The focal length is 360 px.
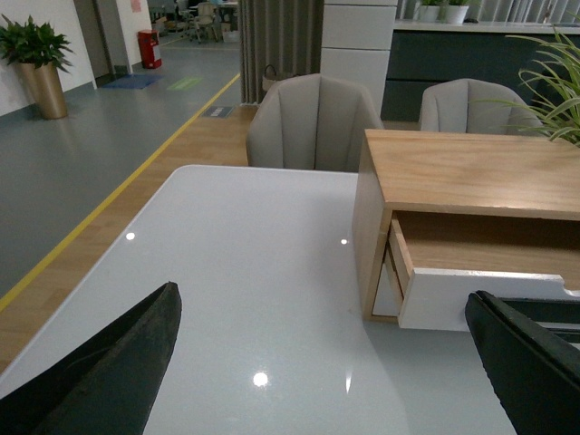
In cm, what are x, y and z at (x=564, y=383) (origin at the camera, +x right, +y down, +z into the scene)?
(5.3, 3.1, 6.9)

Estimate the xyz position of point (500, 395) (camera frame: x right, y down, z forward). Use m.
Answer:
(0.052, 0.042, 0.088)

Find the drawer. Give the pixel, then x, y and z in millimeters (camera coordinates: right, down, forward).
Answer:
(437, 297), at (145, 73, 352)

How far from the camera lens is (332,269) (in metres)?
0.641

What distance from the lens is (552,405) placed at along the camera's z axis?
0.072 m

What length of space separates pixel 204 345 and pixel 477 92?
118.8 cm

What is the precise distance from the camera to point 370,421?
41.3 cm

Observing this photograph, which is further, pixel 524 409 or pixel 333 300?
pixel 333 300

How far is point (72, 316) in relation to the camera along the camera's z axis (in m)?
0.540

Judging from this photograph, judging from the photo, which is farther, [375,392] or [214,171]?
[214,171]

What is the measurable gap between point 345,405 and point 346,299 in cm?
17.8

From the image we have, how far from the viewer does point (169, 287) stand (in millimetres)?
95

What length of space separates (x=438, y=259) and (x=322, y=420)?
0.236 metres

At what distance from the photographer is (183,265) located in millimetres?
646

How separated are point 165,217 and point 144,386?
739 mm

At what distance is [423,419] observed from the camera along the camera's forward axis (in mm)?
418

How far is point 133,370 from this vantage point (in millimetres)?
77

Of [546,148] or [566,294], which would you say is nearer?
[566,294]
